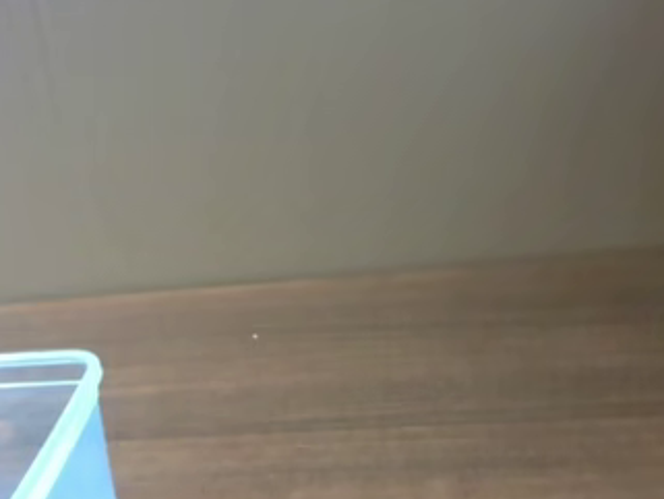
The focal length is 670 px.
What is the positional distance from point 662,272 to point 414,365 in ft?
0.861

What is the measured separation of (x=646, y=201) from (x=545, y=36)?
0.183m

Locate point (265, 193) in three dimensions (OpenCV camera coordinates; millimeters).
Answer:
(-59, -50, 609)

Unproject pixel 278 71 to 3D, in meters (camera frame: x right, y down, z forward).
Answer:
(-0.045, -0.148, 0.569)

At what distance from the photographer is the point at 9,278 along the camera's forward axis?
63.5cm

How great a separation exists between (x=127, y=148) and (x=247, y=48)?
0.136m

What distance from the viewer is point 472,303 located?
0.560 m

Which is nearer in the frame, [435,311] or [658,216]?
[435,311]

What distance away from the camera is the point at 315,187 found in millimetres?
607

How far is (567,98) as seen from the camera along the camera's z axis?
1.911ft

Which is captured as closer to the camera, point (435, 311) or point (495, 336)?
point (495, 336)

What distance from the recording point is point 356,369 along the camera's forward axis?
0.478 metres

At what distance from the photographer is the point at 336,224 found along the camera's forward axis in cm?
62.1

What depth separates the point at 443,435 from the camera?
15.86 inches

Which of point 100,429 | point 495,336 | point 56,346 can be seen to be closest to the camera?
point 100,429

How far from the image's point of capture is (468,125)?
1.933 ft

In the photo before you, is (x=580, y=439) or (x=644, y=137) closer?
(x=580, y=439)

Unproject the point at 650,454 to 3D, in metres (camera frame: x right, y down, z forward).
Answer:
(0.181, 0.116, 0.373)

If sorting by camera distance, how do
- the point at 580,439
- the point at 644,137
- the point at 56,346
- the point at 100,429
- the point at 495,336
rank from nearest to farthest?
the point at 100,429 < the point at 580,439 < the point at 495,336 < the point at 56,346 < the point at 644,137

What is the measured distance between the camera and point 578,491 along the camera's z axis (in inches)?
13.77

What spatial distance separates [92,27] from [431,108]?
28.8cm

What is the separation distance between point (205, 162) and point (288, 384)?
0.752 feet

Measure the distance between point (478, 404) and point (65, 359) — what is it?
0.253m
